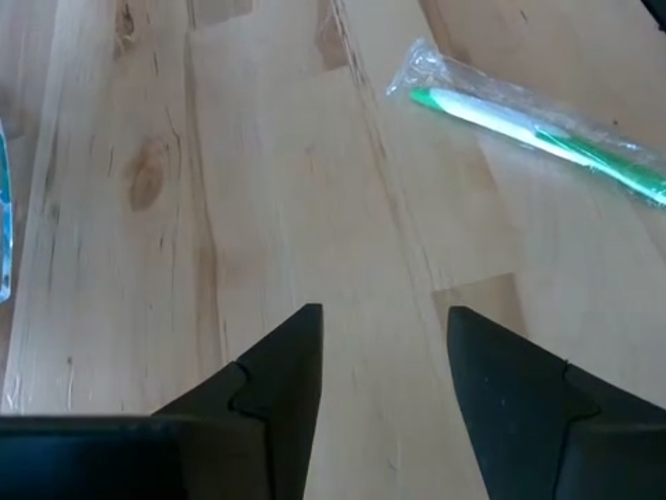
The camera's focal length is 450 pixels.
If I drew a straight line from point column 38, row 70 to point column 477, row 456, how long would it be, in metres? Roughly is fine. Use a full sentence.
distance from point column 38, row 70 to point column 477, row 456 is roughly 0.32 metres
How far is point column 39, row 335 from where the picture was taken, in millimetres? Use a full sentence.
Seen from the camera, point column 39, row 335 lies at a depth of 198 millimetres.
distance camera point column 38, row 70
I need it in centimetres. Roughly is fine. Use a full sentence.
The estimated depth of point column 38, row 70 from the camera is 28 centimetres.
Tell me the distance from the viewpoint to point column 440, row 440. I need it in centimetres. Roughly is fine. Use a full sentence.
Point column 440, row 440 appears at a camera distance of 15 centimetres.
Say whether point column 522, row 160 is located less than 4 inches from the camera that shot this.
no
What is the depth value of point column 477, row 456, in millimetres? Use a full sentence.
From the viewpoint of this photo, point column 477, row 456 is 87 millimetres away.
